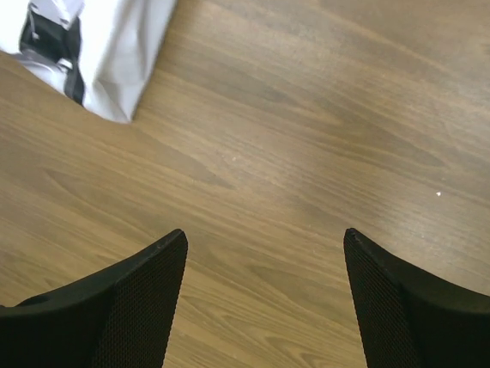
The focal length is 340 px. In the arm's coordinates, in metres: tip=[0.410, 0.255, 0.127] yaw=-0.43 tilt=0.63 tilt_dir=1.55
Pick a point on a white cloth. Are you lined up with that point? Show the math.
White cloth: at (124, 17)
Spot straight below the gripper: (310, 174)
Gap right in the image ≈ -0.114 m
Gap up in the image ≈ 0.107 m
Image right, in the arm's axes = (cos(yaw), sin(yaw)) = (cos(-0.43), sin(-0.43)) = (0.909, -0.417)
Image up, in the arm's axes = (-sin(yaw), cos(yaw)) = (0.417, 0.909)
Move = gap right × image right + gap up × image up = -0.114 × (0.909, -0.417) + 0.107 × (0.417, 0.909) = (-0.059, 0.145) m
Goal = tip + move = (0.410, 0.255) + (-0.059, 0.145) = (0.351, 0.400) m
Distance to move = √((-0.059)² + 0.145²) = 0.157 m
Lined up (within 0.02 m)? 0.157 ≥ 0.02, so no
